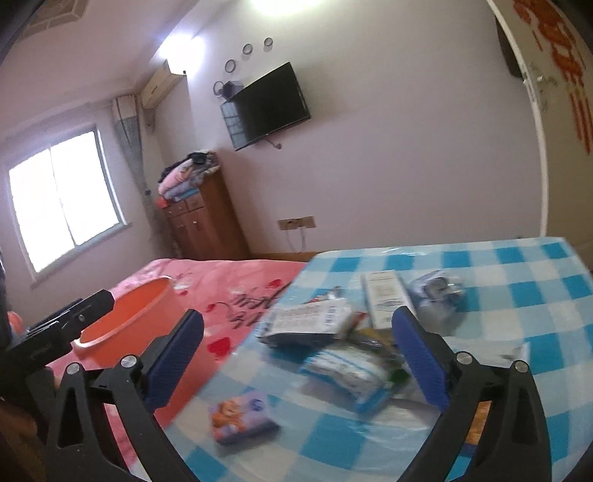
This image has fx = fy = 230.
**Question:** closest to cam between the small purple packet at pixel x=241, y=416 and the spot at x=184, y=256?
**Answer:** The small purple packet at pixel x=241, y=416 sits closer.

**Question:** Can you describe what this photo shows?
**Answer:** A bedroom is seen at a tilt, with a table in front holding a loose pile of small boxes and packets. Behind it are a bed with a pink cover, an orange tub, a wooden cabinet piled with fabric, and a window with a curtain. A black screen hangs on the pale wall, and black gripper parts show along the bottom and left edges.

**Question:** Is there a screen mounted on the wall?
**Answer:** Yes, a black one.

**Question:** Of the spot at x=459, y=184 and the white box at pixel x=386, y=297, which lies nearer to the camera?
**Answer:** Looks like the white box at pixel x=386, y=297.

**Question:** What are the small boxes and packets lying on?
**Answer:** They are on a table covered with a blue and white checked cloth.

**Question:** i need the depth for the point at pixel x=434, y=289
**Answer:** It's about 9.5 inches away.

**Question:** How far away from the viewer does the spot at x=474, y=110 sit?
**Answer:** 32.9 inches from the camera.

